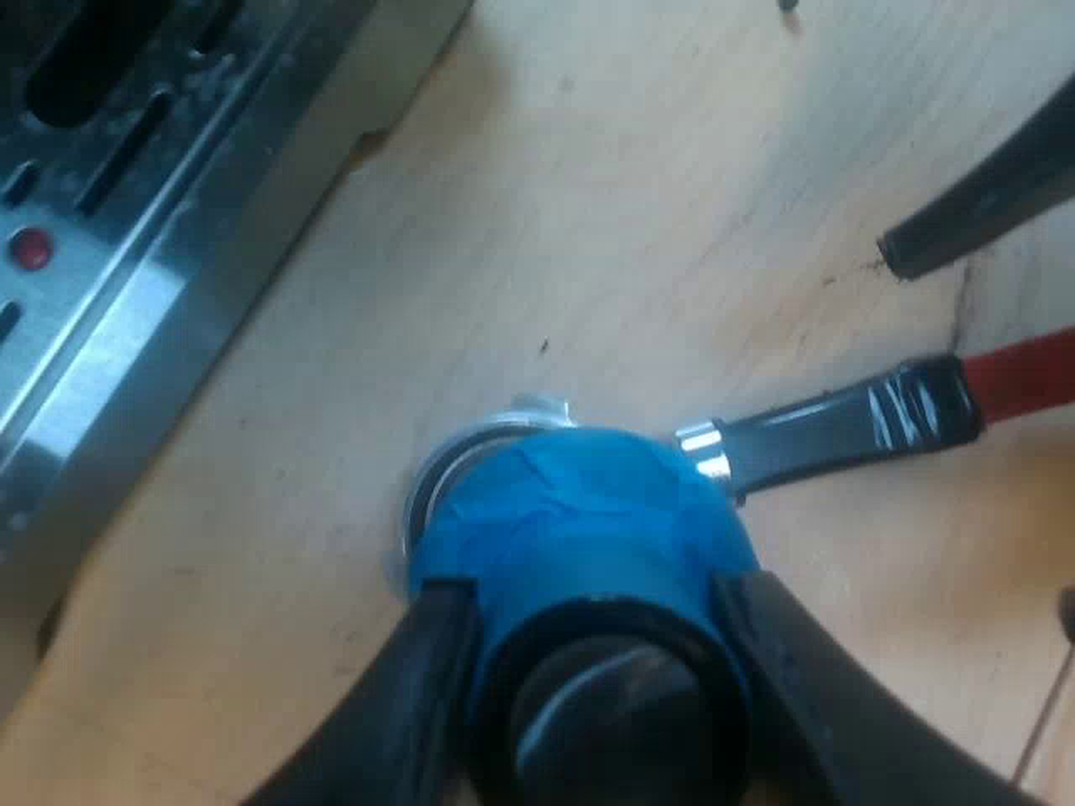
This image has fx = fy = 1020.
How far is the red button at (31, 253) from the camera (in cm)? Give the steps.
Physical span ≈ 1.0 cm
Edge pixels: (31, 227), (31, 269)
Span in pixels = 269 − 227 = 42 px
Distance from the camera = focal length × physical span ÷ span in pixels = 1020 × 1.0 ÷ 42 = 24.3 cm
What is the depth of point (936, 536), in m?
0.30
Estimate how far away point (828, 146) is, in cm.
32.4
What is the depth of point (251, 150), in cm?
25.0
